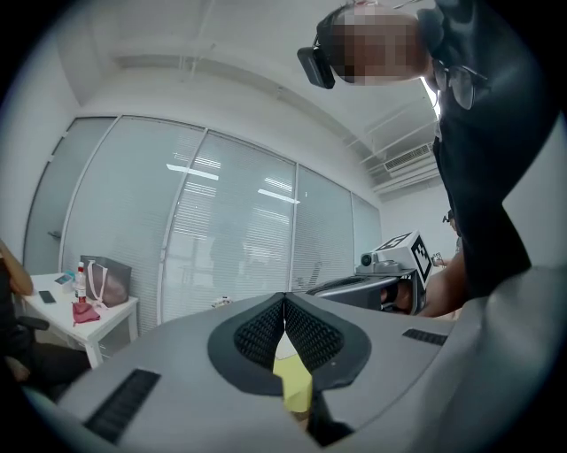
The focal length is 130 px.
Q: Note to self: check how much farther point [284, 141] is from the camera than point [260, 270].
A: Point [284, 141] is farther by 0.34 m.
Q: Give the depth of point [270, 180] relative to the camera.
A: 1.28 m, roughly.
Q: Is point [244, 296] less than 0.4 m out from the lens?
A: no
